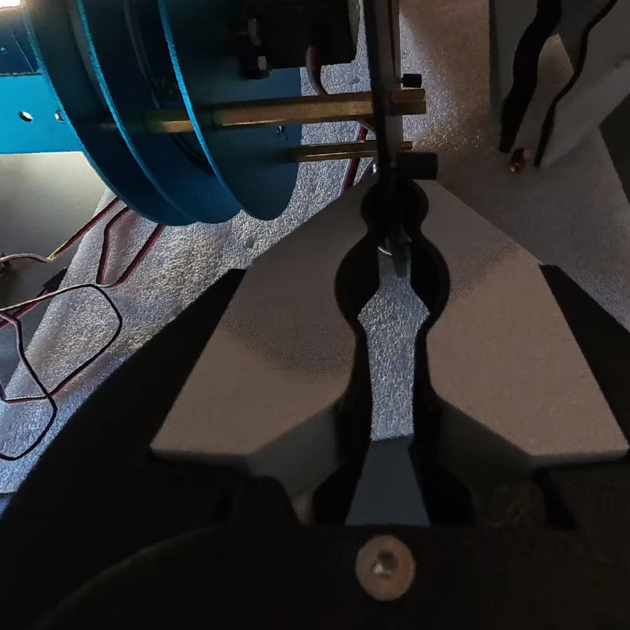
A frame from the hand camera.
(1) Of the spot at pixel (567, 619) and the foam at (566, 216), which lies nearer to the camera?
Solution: The spot at pixel (567, 619)
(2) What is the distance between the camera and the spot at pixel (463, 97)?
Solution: About 21.0 cm
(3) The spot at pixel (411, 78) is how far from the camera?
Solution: About 16.6 cm
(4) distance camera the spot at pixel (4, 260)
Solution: About 35.3 cm
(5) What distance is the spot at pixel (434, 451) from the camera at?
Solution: About 7.7 cm
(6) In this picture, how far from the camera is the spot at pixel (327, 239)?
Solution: About 10.3 cm
